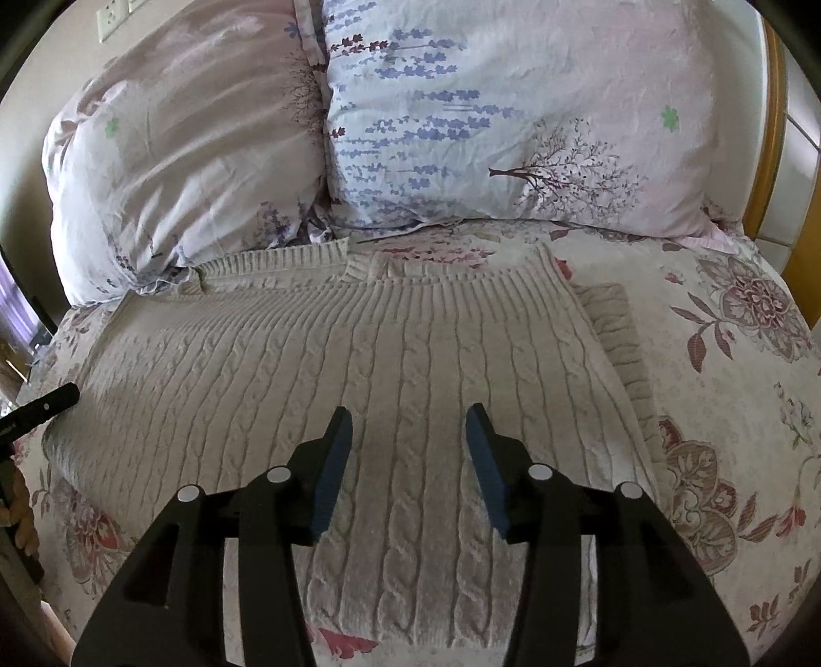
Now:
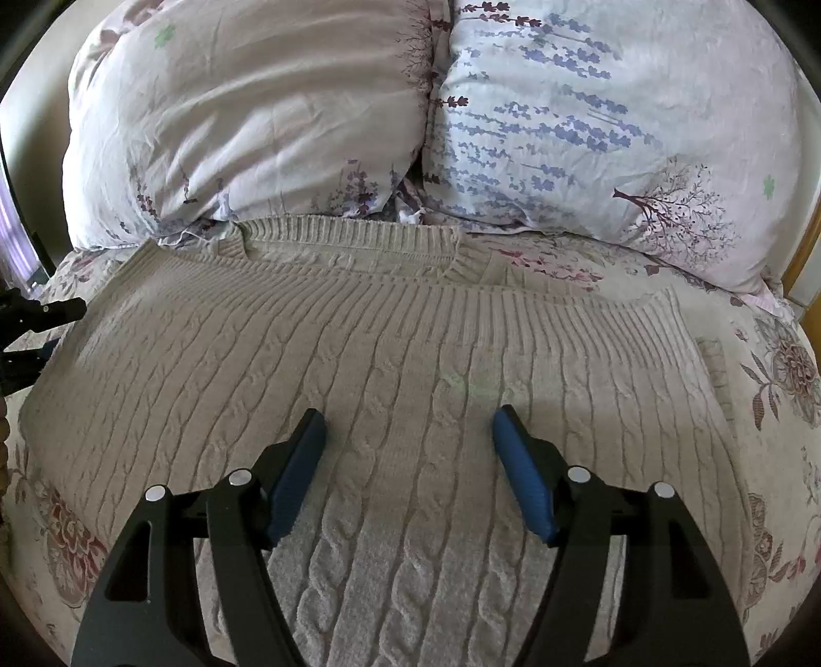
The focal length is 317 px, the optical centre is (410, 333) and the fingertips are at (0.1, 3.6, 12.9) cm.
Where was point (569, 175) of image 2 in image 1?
[441, 168]
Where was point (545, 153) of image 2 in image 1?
[415, 155]
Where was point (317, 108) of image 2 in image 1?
[232, 166]
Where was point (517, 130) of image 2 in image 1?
[386, 143]
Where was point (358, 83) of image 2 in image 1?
[260, 138]
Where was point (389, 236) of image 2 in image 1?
[300, 256]
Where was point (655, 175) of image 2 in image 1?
[526, 143]
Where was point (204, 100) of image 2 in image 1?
[151, 176]
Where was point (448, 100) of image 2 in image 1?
[332, 133]
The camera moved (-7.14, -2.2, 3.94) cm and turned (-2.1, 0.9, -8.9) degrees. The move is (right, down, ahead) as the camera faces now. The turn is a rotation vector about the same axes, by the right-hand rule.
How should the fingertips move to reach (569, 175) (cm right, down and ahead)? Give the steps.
Same point in image 1: (441, 168)
Lens distortion: too large to triangulate
Depth ≈ 18.6 cm
Right of the camera ≈ 11.4 cm
Down from the camera ≈ -11.3 cm
From the fingertips = (right, down, depth) - fingertips = (11.4, -11.3, 18.6) - (0.1, 3.6, 12.9) = (11.3, -14.9, 5.7) cm
Between the fingers? no
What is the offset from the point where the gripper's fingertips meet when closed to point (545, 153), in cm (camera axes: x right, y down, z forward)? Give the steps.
Same point in image 1: (415, 155)
Lens distortion: too large to triangulate
Depth ≈ 18.1 cm
Right of the camera ≈ 9.4 cm
Down from the camera ≈ -12.6 cm
From the fingertips = (right, down, depth) - fingertips = (9.4, -12.6, 18.1) - (0.1, 3.6, 12.9) = (9.3, -16.2, 5.2) cm
Between the fingers? no
